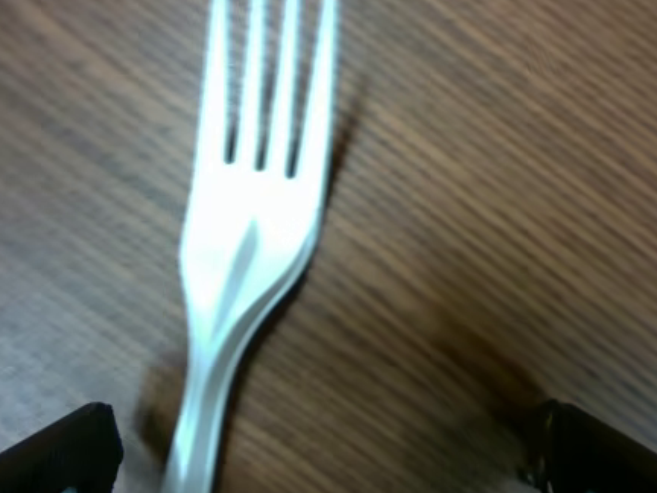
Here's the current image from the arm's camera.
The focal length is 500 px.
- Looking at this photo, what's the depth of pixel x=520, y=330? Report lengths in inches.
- roughly 3.9 inches
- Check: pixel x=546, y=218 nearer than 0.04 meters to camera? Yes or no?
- no
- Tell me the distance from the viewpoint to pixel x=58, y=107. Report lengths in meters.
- roughly 0.108 meters
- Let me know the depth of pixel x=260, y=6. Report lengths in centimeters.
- roughly 10.4 centimeters
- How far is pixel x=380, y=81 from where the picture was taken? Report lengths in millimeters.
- roughly 102 millimeters
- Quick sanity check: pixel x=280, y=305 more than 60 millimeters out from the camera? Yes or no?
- yes
